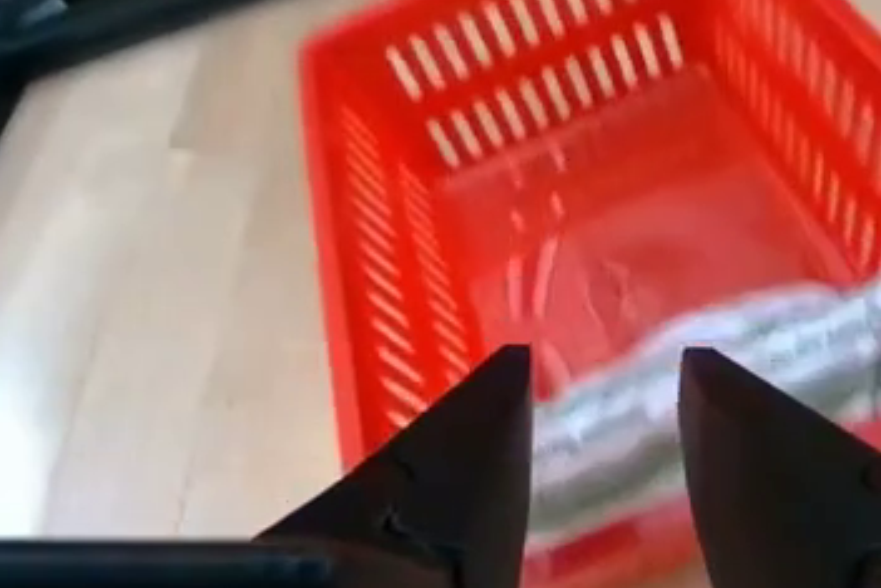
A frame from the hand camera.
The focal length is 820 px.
The basket @ <626, 134> lies roughly 0.13 m from the fingertips.
